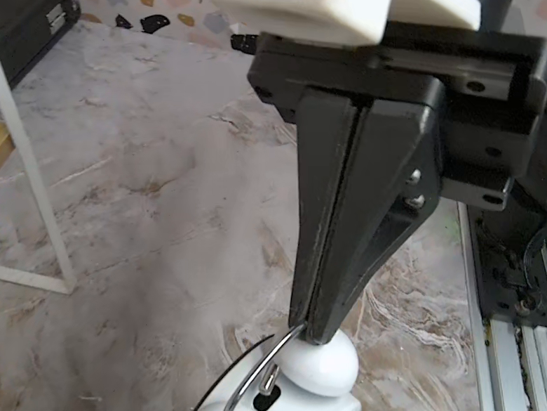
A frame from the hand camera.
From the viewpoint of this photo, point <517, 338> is 43 cm away.
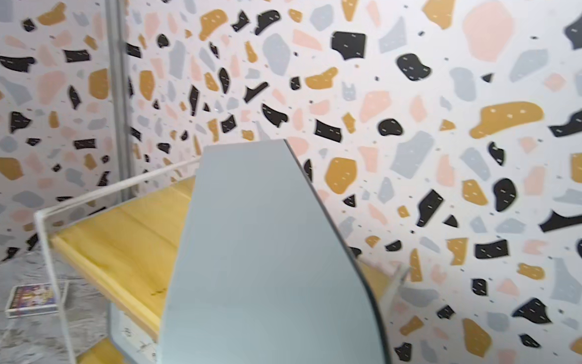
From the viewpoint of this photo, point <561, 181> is 41 cm away.
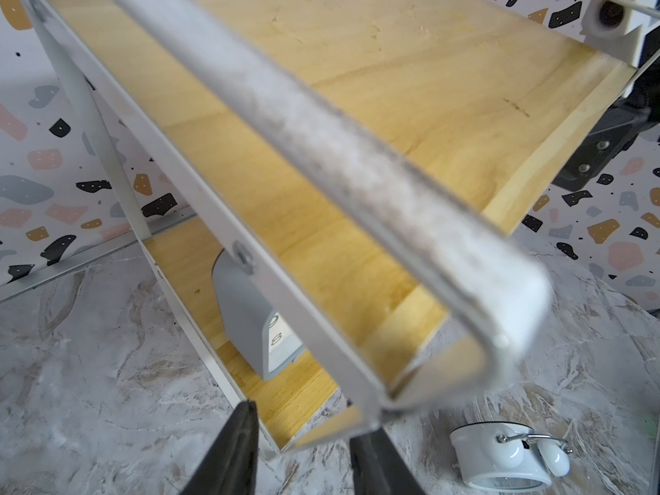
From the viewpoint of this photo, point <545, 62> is 18 cm away.
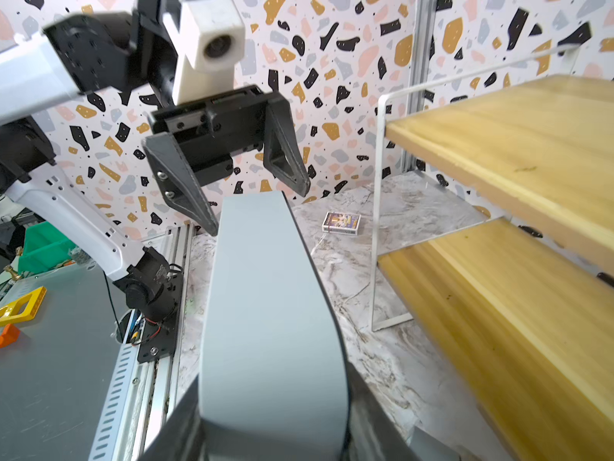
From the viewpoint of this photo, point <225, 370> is 7 cm away.
